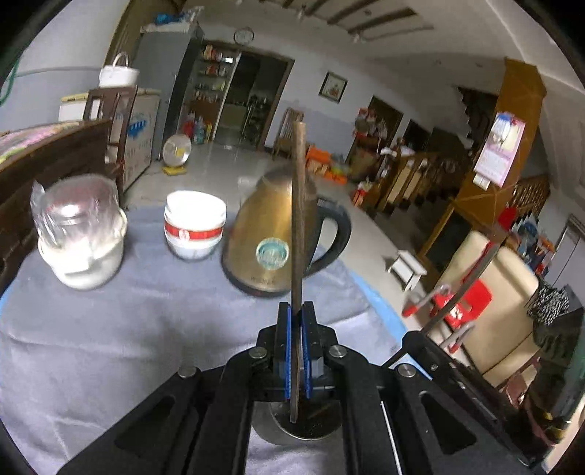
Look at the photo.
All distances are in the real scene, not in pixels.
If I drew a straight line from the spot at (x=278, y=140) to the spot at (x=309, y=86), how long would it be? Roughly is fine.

About 4 feet, straight-line.

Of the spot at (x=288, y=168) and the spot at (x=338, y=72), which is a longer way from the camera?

The more distant is the spot at (x=338, y=72).

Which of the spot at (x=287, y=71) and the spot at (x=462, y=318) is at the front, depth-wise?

It's the spot at (x=462, y=318).

